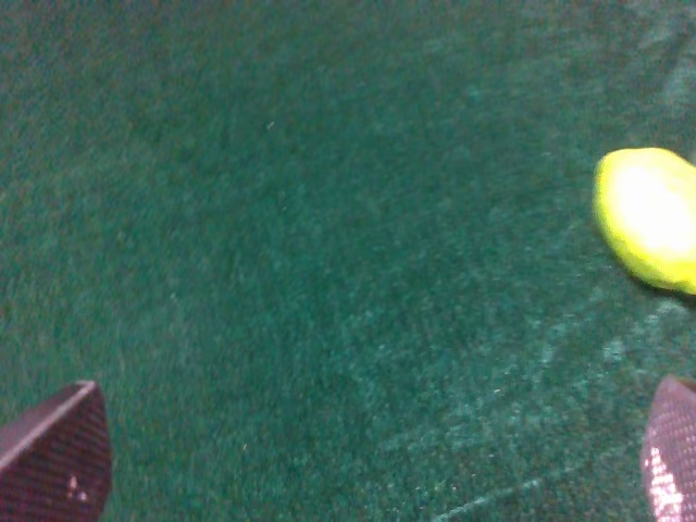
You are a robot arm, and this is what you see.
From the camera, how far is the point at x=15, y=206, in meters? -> Maybe 0.422m.
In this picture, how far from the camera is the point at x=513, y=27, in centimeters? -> 44.4cm or so.
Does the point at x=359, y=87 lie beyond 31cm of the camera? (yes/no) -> Yes
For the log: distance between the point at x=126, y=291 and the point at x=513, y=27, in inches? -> Close to 11.9in.
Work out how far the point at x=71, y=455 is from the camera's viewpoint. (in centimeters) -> I'd say 9.6cm.
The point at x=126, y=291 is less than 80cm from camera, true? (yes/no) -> Yes
